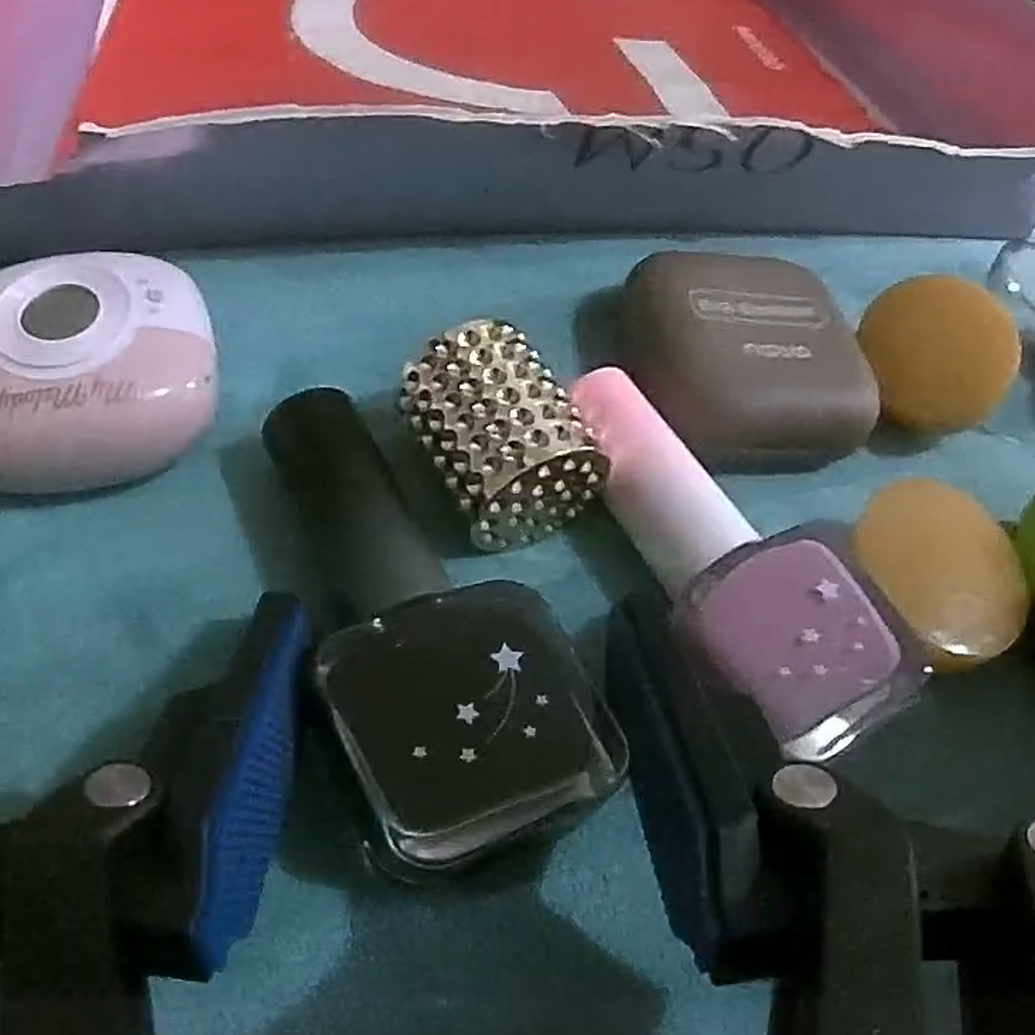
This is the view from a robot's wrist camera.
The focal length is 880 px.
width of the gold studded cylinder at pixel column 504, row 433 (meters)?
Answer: 0.024 m
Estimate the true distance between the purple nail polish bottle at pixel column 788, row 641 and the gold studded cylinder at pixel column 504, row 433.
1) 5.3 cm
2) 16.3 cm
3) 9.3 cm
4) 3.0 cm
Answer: 1
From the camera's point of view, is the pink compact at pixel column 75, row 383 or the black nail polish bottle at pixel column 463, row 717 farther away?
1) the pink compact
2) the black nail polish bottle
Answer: 1
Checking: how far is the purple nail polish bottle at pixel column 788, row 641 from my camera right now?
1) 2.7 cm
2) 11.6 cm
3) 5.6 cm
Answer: 2
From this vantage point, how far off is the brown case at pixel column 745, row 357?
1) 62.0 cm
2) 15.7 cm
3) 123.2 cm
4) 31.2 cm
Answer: 2
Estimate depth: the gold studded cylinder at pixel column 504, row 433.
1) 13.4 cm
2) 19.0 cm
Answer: 1
